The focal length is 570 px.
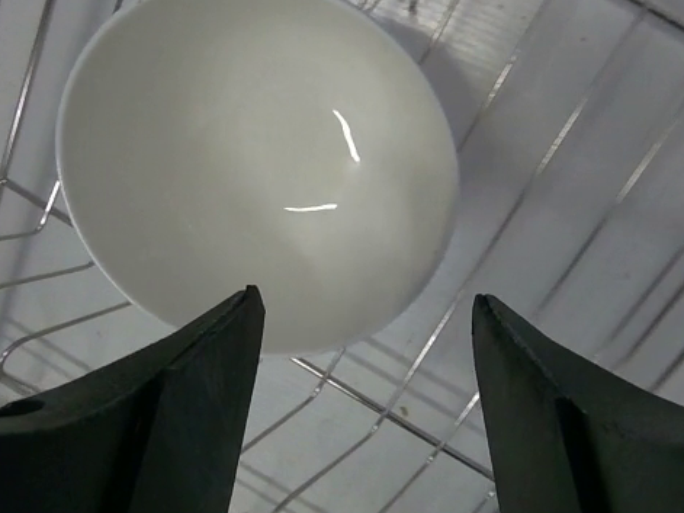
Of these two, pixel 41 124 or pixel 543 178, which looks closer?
pixel 543 178

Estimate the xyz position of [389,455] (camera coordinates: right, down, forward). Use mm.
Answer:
(26, 104, 300)

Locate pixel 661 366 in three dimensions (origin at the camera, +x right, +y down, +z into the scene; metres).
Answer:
(0.144, 0.050, 0.245)

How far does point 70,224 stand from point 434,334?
0.655 feet

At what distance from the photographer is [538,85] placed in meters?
0.23

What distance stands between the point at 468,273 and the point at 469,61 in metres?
0.09

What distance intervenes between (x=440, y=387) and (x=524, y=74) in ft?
0.50

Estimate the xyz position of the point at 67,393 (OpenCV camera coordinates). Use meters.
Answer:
(-0.041, 0.020, 0.088)

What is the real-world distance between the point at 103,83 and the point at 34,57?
5.54 inches

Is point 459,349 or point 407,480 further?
point 407,480

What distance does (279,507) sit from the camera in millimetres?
328

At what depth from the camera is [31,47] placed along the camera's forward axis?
11.26 inches

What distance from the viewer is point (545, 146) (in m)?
0.23

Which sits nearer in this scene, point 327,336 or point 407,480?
point 327,336

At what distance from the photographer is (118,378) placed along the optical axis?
92 millimetres

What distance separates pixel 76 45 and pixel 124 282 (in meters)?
0.15

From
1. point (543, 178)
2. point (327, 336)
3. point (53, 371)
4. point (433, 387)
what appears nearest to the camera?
point (327, 336)

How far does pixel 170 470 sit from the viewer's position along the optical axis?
0.09 meters

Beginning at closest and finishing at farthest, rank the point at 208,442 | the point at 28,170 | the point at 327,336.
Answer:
the point at 208,442, the point at 327,336, the point at 28,170

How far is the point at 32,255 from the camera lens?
32.5 centimetres

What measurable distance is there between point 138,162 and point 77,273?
149 millimetres

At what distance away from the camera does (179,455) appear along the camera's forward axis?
9.8 centimetres

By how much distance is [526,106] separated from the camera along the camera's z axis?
0.23 metres
